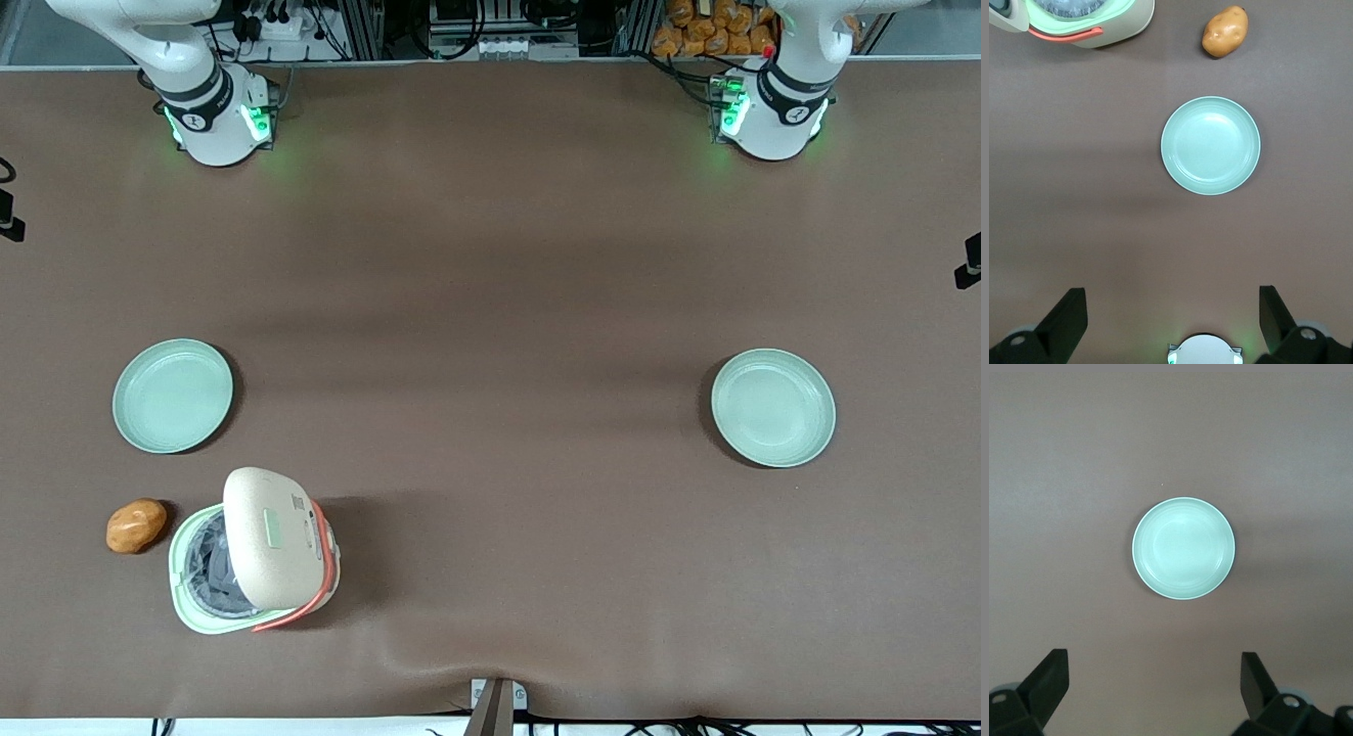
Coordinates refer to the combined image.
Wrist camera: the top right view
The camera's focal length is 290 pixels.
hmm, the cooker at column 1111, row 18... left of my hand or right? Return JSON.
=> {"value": "left"}
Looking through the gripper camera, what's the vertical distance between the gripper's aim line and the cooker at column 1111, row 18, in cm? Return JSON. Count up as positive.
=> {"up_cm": 25.8}
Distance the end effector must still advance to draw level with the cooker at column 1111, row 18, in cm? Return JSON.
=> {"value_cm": 30.7}
